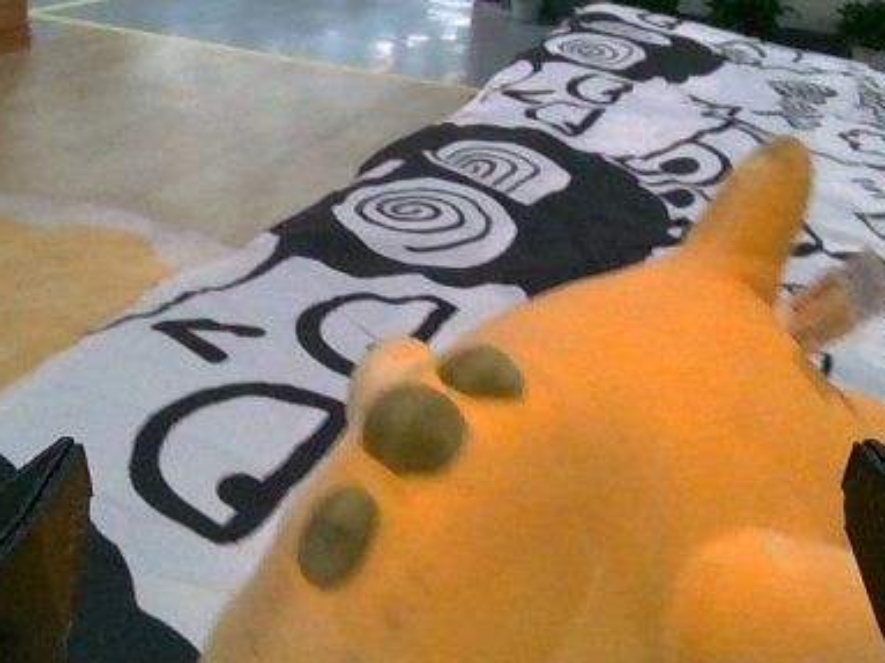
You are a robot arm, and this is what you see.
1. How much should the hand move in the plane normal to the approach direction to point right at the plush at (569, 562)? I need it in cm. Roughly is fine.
Right: 3 cm; down: 9 cm
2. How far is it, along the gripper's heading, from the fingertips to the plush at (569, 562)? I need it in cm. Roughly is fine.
7 cm
